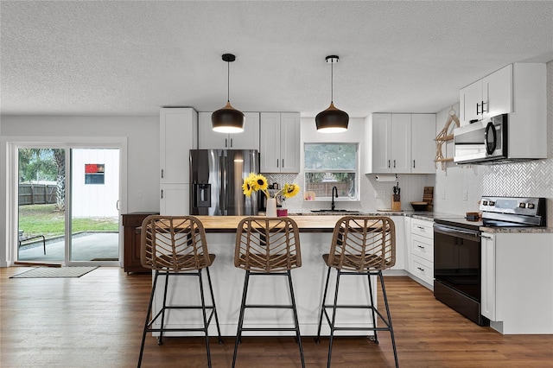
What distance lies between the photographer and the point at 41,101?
453cm

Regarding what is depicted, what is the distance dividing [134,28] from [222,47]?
0.65 meters

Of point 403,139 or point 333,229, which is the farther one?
point 403,139

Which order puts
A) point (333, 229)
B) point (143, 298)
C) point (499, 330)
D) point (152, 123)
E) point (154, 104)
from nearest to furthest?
1. point (333, 229)
2. point (499, 330)
3. point (143, 298)
4. point (154, 104)
5. point (152, 123)

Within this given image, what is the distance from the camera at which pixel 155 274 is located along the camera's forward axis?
2609 millimetres

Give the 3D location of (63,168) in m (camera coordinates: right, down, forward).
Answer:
(-3.43, -0.26, 5.66)

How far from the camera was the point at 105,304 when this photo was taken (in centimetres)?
373

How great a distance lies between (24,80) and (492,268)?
4838 mm

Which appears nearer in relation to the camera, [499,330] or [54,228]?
[499,330]

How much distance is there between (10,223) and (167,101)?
3.46 meters

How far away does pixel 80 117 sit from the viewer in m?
5.53

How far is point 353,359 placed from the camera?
8.33ft

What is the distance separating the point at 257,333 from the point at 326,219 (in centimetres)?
112

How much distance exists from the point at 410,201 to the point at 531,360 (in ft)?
10.4

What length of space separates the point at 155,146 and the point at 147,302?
8.72ft

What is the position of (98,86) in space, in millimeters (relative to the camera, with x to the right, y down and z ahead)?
(-1965, -1071, 3867)

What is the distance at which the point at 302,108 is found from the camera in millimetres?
4898

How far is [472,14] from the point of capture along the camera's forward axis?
2.25m

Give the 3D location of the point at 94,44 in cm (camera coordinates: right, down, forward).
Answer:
(-141, -108, 273)

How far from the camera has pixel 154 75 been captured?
11.4 feet

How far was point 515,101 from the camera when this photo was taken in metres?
3.15

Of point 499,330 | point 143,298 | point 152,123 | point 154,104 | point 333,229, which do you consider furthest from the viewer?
point 152,123
